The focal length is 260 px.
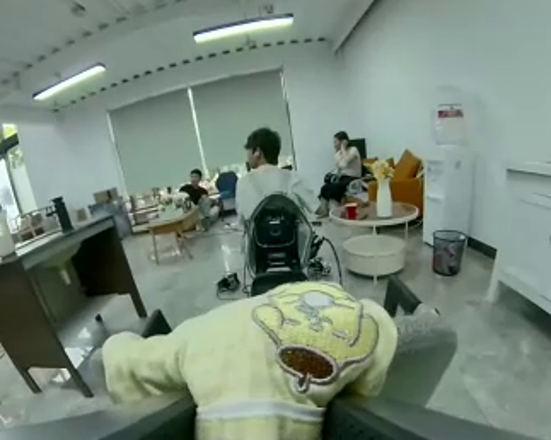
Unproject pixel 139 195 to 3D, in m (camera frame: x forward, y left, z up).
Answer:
(4.602, 2.568, 0.533)

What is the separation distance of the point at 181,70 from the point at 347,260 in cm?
431.9

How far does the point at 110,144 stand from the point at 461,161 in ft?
17.206

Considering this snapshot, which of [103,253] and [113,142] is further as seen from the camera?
[113,142]

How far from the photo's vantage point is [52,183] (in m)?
4.404

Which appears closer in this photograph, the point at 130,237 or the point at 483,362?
the point at 483,362

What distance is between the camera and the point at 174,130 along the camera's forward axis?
443.9 centimetres

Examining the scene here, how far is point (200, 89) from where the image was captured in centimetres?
430.5

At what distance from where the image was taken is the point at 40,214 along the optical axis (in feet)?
13.601

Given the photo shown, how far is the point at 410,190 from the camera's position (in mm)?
2392

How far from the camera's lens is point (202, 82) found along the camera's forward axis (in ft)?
13.918

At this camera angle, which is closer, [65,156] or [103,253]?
[103,253]

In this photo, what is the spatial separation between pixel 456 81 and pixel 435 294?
173.8 cm

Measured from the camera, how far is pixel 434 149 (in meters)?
1.908

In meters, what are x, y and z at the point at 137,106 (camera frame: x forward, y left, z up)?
(4.333, 2.476, 2.150)

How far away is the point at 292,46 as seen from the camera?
13.465 feet

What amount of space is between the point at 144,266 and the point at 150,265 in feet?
0.253

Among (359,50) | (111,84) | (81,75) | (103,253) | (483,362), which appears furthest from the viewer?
(111,84)

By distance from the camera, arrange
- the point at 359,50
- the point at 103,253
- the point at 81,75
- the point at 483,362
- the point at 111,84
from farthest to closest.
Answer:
the point at 111,84 > the point at 359,50 > the point at 81,75 > the point at 103,253 > the point at 483,362

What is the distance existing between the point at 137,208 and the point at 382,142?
431.3cm

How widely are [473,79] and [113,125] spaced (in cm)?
531.2

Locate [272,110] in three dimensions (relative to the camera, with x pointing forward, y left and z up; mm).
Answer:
(4412, 53, 1903)

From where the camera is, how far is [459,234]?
60.29 inches
